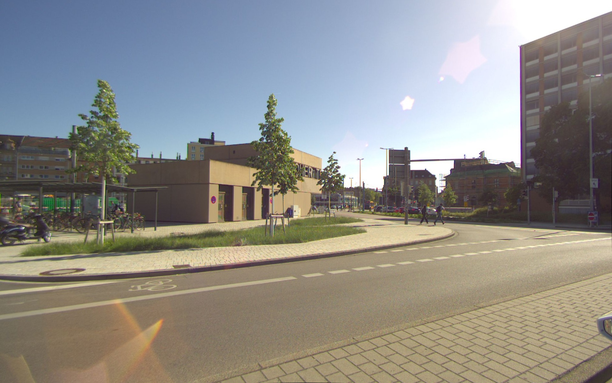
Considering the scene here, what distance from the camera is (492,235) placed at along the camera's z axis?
14.7 meters

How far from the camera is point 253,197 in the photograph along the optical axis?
28520mm

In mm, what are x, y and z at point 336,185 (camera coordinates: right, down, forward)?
(2348, -635, 26672)

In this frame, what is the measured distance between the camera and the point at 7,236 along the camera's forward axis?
11.9 meters

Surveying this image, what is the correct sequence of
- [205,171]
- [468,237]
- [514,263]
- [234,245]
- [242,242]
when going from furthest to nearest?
[205,171]
[468,237]
[242,242]
[234,245]
[514,263]

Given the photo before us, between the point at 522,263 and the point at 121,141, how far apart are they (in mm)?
12934

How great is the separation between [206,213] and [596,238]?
22054 millimetres

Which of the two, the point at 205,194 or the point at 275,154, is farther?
the point at 205,194

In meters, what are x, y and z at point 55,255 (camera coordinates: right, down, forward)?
(-7.26, 1.70, 9.02)

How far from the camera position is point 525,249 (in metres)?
9.76

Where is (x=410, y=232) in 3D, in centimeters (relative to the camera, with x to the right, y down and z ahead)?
(491, 181, 1516)

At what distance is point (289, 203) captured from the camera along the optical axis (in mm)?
34521

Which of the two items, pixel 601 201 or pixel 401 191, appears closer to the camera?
pixel 401 191

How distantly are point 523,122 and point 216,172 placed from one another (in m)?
76.8

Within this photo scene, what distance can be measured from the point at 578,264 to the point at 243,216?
934 inches

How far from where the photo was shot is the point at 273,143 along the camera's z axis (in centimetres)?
1402

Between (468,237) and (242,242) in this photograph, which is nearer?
(242,242)

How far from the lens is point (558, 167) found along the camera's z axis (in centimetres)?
4842

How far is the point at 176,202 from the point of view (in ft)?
80.2

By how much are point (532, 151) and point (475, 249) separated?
155 ft

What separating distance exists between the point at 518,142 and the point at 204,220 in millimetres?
77532

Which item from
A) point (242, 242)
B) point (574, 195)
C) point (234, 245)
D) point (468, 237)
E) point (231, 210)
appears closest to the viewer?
point (234, 245)

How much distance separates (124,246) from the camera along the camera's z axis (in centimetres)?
1052
